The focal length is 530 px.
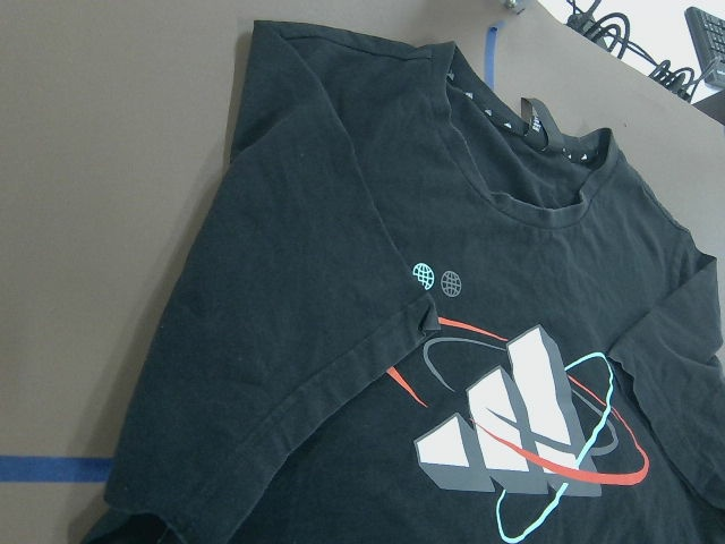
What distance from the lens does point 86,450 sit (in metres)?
0.224

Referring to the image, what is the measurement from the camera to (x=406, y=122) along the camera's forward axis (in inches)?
14.19

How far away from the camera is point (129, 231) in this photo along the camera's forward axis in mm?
254

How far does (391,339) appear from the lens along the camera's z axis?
313 mm

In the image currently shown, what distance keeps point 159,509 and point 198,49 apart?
0.236m

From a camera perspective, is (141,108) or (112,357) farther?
(141,108)

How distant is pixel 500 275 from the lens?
37.7 cm

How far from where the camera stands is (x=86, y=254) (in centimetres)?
24.1

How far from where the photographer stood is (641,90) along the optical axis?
558mm

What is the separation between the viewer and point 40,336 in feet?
0.737

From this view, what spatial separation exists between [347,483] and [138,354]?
0.413ft

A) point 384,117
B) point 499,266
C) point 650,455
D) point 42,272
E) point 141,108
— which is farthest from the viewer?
point 650,455

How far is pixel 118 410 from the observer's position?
0.234 metres

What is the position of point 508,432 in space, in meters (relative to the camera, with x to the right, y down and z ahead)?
(0.096, 0.104, 0.349)

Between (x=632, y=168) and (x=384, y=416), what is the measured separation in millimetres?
351

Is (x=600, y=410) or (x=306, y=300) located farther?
(x=600, y=410)

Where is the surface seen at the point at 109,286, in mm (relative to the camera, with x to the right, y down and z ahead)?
(-117, 5, 244)

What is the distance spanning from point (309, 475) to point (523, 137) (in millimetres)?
304

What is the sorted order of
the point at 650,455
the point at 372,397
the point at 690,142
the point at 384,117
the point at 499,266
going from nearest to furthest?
the point at 372,397 < the point at 384,117 < the point at 499,266 < the point at 650,455 < the point at 690,142

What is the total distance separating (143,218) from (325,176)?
10.3 cm

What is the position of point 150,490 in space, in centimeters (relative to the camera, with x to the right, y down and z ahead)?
(-8.5, 8.6, 21.1)

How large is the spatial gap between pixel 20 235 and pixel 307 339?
0.141m

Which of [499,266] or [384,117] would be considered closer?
[384,117]
